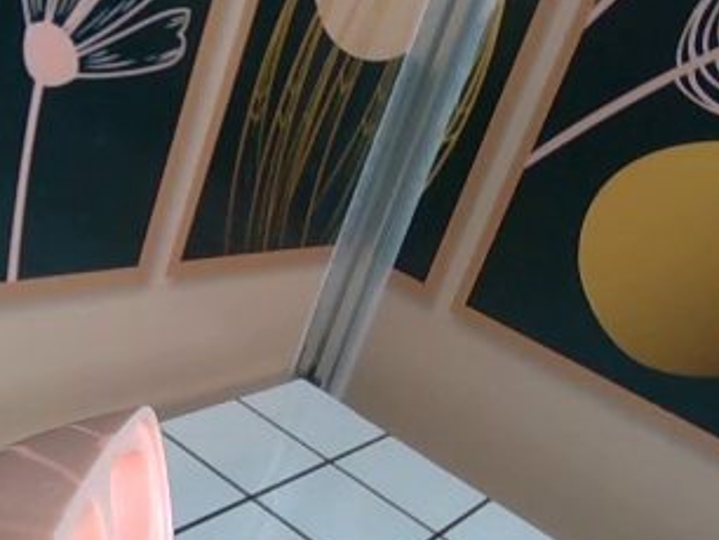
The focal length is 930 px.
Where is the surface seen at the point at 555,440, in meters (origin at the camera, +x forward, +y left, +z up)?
(0.791, -0.163, -0.144)

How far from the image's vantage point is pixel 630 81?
2.448 feet

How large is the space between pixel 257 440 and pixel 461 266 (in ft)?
0.818

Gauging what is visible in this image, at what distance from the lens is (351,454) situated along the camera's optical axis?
2.382 feet

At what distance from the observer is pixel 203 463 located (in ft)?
2.086

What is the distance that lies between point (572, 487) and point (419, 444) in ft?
0.470

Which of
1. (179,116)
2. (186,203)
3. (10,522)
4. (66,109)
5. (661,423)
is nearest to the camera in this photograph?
(10,522)

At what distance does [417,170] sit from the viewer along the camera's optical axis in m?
0.827

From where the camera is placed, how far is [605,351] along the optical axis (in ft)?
2.523

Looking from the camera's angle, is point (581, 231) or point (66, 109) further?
point (581, 231)

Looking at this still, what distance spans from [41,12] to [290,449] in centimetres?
36.6

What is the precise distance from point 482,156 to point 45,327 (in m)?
0.404

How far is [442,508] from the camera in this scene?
2.292 ft

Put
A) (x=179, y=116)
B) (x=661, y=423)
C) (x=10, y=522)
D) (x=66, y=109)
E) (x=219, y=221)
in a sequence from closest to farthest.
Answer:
(x=10, y=522), (x=66, y=109), (x=179, y=116), (x=219, y=221), (x=661, y=423)

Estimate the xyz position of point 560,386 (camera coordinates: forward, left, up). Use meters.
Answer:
(0.789, -0.165, -0.098)

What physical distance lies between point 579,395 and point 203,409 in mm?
309

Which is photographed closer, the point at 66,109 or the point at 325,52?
the point at 66,109

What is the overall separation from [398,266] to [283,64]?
25.4 centimetres

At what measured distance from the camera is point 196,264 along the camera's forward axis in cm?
68.3

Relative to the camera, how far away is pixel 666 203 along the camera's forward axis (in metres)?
0.739

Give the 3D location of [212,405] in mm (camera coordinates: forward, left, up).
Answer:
(747, 121, -111)

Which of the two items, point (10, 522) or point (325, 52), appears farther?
point (325, 52)

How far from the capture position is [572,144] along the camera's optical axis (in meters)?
0.772
